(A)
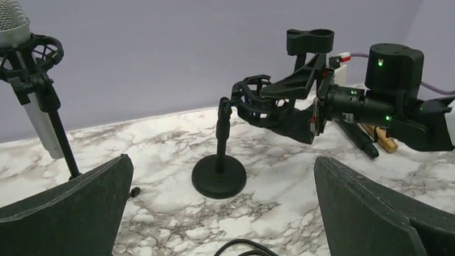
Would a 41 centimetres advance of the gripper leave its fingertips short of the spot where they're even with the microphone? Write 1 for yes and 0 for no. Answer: 0
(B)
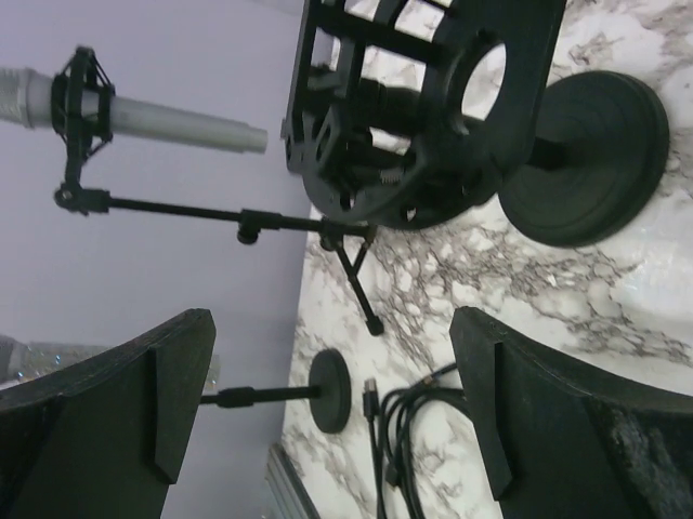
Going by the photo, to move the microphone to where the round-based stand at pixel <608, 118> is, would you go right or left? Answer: right
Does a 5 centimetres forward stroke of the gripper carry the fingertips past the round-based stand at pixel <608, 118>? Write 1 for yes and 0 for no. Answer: 0
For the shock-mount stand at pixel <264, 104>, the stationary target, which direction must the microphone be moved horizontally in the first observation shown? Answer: right
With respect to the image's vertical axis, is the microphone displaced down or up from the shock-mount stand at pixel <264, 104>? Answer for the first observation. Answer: up
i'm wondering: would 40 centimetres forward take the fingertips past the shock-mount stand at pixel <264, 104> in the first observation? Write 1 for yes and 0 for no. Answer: 1
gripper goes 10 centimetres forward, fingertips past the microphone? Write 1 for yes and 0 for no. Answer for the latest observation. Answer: 0
